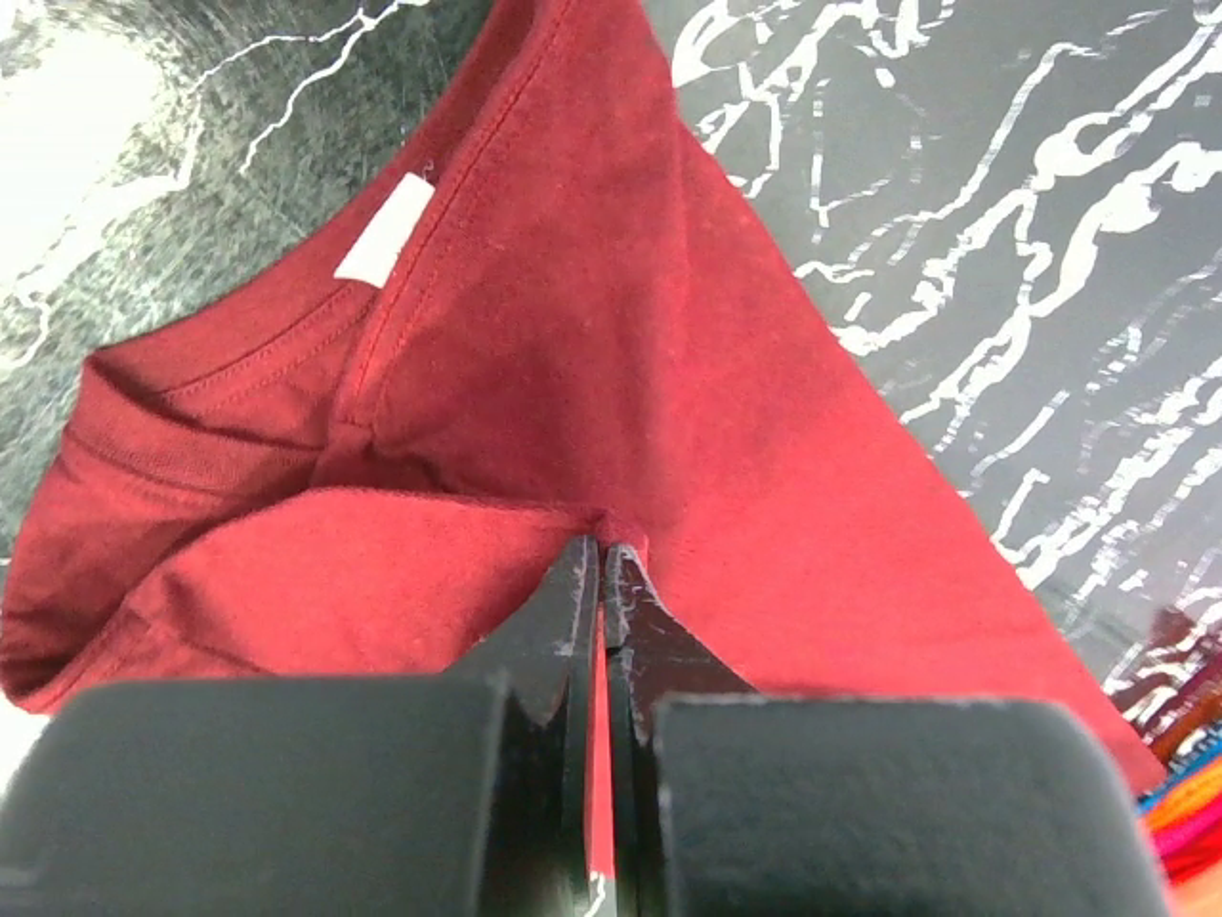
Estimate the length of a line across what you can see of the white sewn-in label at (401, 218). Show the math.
Physical size ≈ 3.2 cm
Edge pixels: (358, 280), (427, 181)
Apparent size = sqrt((427 - 358)^2 + (280 - 181)^2) = 121 px
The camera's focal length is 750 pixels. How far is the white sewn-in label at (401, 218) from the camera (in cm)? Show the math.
Distance = focal length * physical size / apparent size = 750 * 3.2 / 121 = 19.8 cm
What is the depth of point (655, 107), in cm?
20.0
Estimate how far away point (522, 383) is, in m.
0.233
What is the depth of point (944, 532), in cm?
33.3
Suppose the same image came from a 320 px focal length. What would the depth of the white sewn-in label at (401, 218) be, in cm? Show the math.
Distance = focal length * physical size / apparent size = 320 * 3.2 / 121 = 8.5 cm
